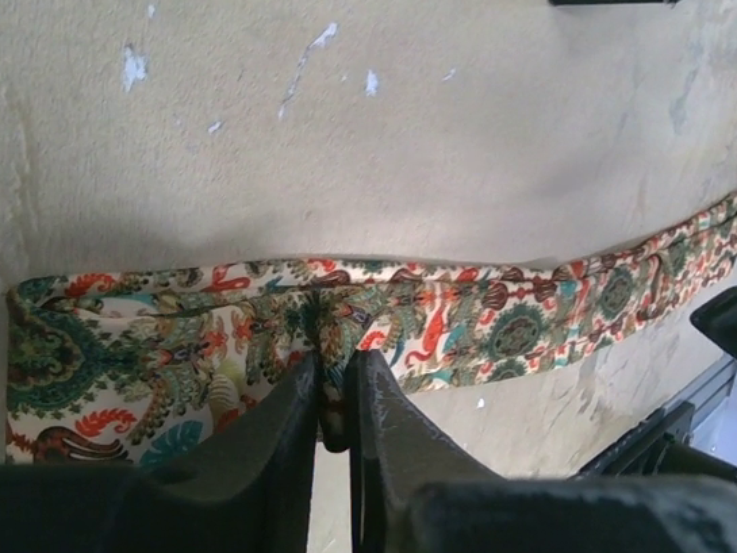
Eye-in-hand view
In camera coordinates, the surface at (184, 233) has a depth of 5.6 in.
Looking through the camera, the surface at (64, 311) is about 4.7 in away.
The depth of the surface at (367, 335) is 7.2 in.
Given the surface at (525, 66) and the surface at (200, 406), the farther one from the lens is the surface at (525, 66).
The distance from the camera to the surface at (267, 11) is 5.5 in.
The surface at (352, 292) sits 7.0 in from the camera.
The vector from the surface at (367, 335) to the surface at (64, 311) has a length of 3.5 in.
